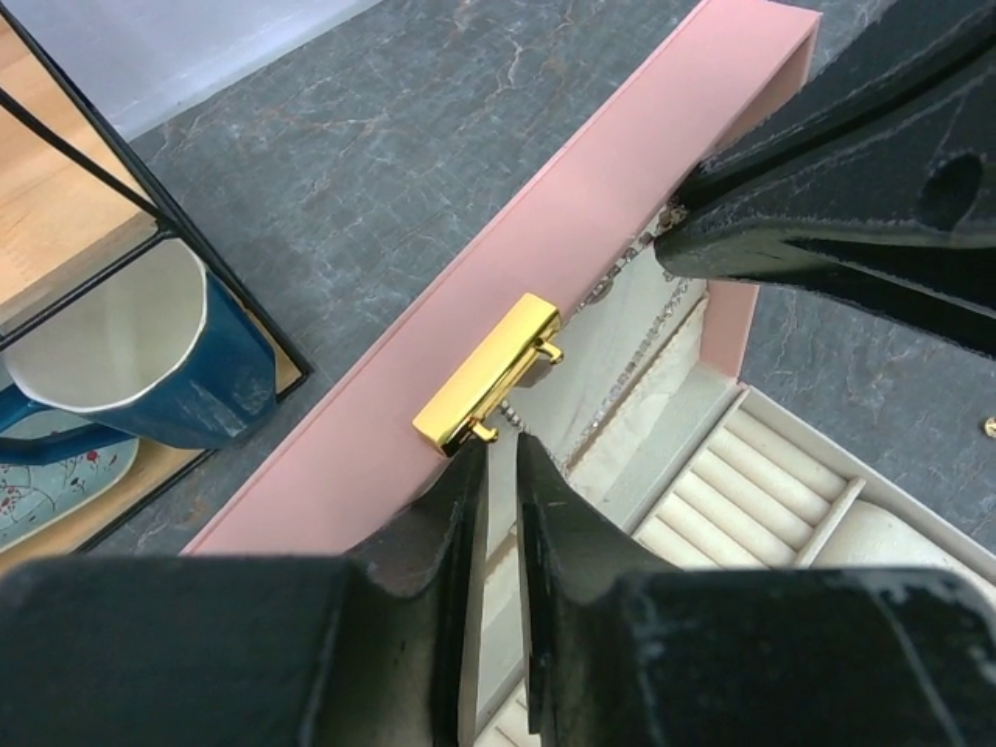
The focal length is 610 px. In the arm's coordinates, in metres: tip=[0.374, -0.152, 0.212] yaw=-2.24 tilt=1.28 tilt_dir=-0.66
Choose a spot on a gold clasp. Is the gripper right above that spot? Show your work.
Gold clasp: pixel (514, 346)
Spot straight below the gripper: (500, 451)
Gap right in the image ~ 0.006 m
Gap up in the image ~ 0.006 m
Image right, in the arm's axes = (cos(yaw), sin(yaw)) = (cos(-2.24), sin(-2.24)) = (-0.620, -0.784)
Image up, in the arm's axes = (-sin(yaw), cos(yaw)) = (0.784, -0.620)
Move = gap right * image right + gap up * image up = 0.006 * (-0.620, -0.784) + 0.006 * (0.784, -0.620) = (0.001, -0.008) m
Target = tip + move = (0.374, -0.152) + (0.001, -0.008) = (0.375, -0.160) m
Length of the move = sqrt(0.001**2 + (-0.008)**2) = 0.008 m
Lined up (within 0.02 m)? 0.008 < 0.02, so yes
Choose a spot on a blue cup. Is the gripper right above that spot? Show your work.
Blue cup: pixel (157, 358)
Spot straight below the gripper: (500, 451)
Gap right in the image ~ -0.189 m
Gap up in the image ~ 0.092 m
Image right, in the arm's axes = (cos(yaw), sin(yaw)) = (cos(-2.24), sin(-2.24)) = (-0.620, -0.784)
Image up, in the arm's axes = (-sin(yaw), cos(yaw)) = (0.784, -0.620)
Move = gap right * image right + gap up * image up = -0.189 * (-0.620, -0.784) + 0.092 * (0.784, -0.620) = (0.189, 0.091) m
Target = tip + move = (0.374, -0.152) + (0.189, 0.091) = (0.563, -0.061) m
Length of the move = sqrt(0.189**2 + 0.091**2) = 0.210 m
Lined up (within 0.02 m)? 0.210 >= 0.02, so no
